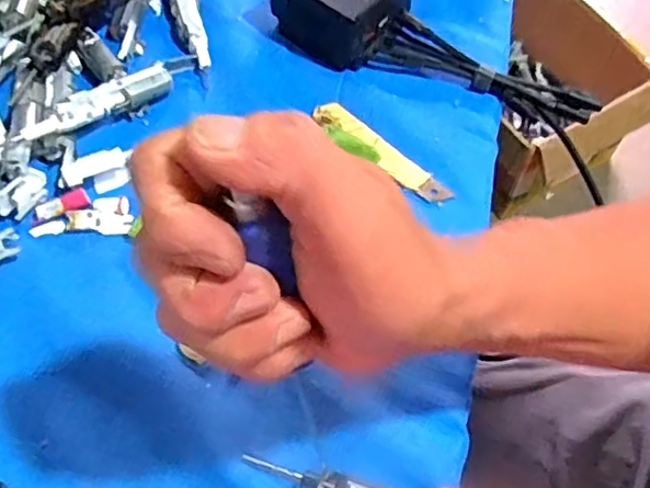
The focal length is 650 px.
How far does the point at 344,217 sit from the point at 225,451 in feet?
0.64

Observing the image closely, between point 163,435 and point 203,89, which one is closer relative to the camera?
point 163,435

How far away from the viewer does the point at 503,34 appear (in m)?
0.51

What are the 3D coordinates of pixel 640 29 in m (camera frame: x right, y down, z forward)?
(0.671, -0.454, 1.392)

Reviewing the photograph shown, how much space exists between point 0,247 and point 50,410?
4.02 inches

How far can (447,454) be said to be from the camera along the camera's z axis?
1.101ft

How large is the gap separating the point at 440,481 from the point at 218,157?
0.23 m

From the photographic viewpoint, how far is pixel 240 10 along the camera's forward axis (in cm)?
50.8

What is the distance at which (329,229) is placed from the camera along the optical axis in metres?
0.18

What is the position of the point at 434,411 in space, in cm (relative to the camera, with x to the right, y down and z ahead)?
(5.9, 9.1, 34.4)

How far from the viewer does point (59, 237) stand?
0.40 m

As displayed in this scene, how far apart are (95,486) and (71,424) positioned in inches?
1.42

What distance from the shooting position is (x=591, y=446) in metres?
0.42

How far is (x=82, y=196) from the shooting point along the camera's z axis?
16.20 inches

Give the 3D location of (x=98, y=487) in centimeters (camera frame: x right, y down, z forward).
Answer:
(-11.4, 12.2, 32.3)

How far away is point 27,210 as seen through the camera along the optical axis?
1.327ft

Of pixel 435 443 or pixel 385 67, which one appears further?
pixel 385 67

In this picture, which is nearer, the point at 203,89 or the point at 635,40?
the point at 203,89

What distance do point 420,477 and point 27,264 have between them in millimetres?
258

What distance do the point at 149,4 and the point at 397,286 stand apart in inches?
16.26

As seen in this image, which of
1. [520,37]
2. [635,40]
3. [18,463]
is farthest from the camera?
[635,40]

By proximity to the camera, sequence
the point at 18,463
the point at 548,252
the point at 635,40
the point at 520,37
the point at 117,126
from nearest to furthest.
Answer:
1. the point at 548,252
2. the point at 18,463
3. the point at 117,126
4. the point at 520,37
5. the point at 635,40

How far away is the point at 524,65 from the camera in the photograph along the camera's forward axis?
126.6 cm
